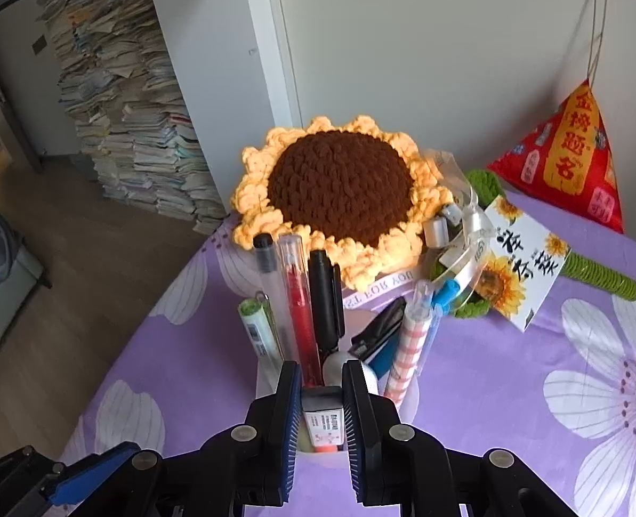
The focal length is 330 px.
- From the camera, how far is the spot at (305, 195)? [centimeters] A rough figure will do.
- Along the camera's viewing axis, the spot at (305, 195) is 26 cm out.
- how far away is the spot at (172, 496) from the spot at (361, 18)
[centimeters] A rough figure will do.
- The spot at (361, 18) and the spot at (172, 496) are 59 cm apart.
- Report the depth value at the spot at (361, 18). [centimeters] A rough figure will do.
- The spot at (361, 18) has a depth from the camera of 43 cm.
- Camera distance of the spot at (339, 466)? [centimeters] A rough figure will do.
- In this image, the depth of the spot at (339, 466) is roughly 18 cm.
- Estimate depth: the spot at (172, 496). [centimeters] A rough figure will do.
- The range from the camera to the spot at (172, 496) is 6 cm.
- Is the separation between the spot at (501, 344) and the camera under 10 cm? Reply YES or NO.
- NO
